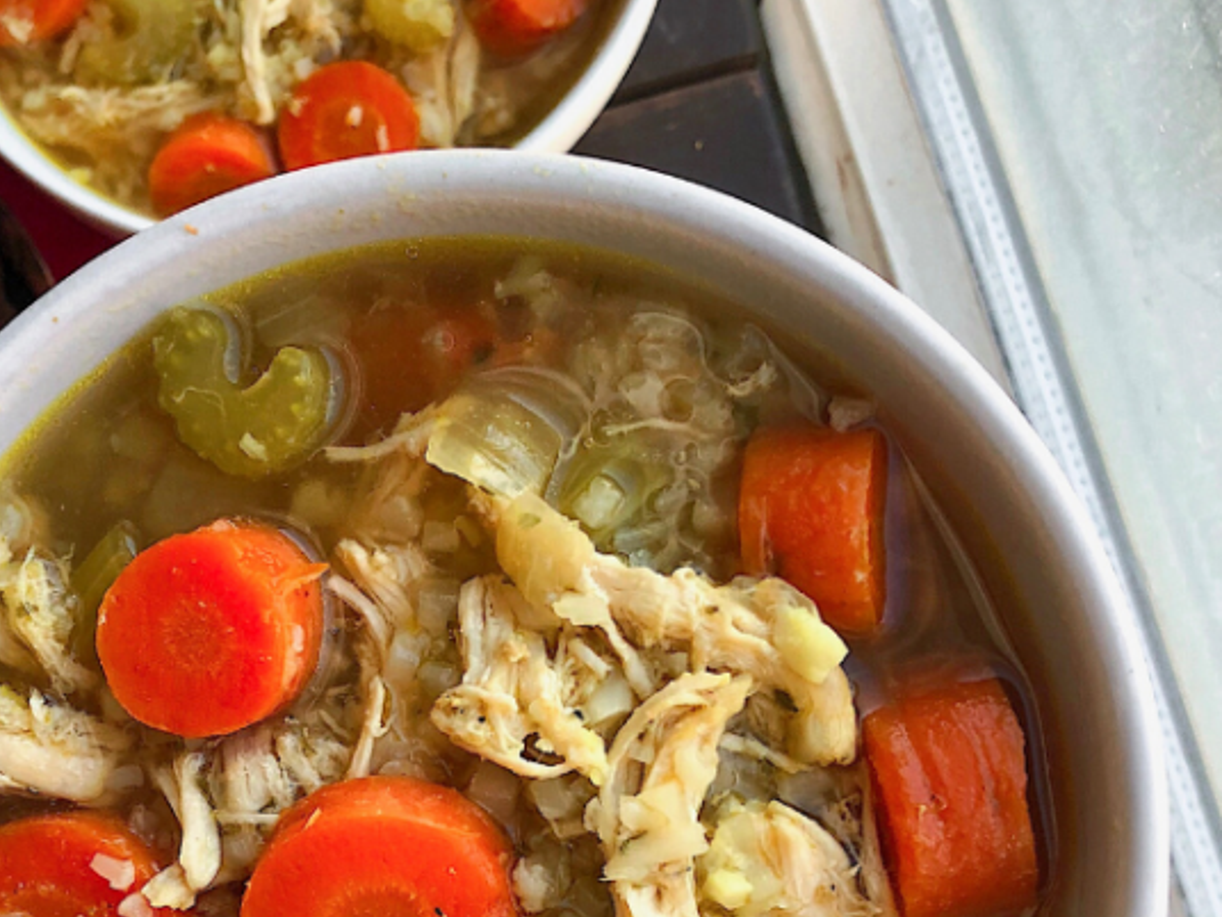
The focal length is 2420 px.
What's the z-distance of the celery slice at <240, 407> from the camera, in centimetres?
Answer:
26.7
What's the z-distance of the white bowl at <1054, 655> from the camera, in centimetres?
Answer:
25.6
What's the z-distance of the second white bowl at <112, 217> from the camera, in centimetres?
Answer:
33.6
